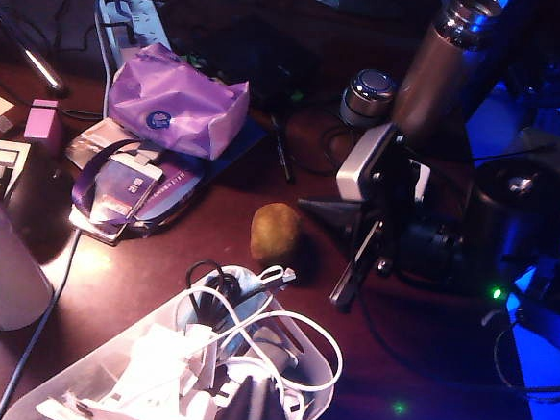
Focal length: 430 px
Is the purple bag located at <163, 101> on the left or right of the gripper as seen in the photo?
left

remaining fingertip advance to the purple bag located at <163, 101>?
0.421 m

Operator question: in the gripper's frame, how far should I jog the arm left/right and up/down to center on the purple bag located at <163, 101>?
0.149 m to the left, 0.053 m down

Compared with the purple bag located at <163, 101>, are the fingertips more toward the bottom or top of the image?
bottom

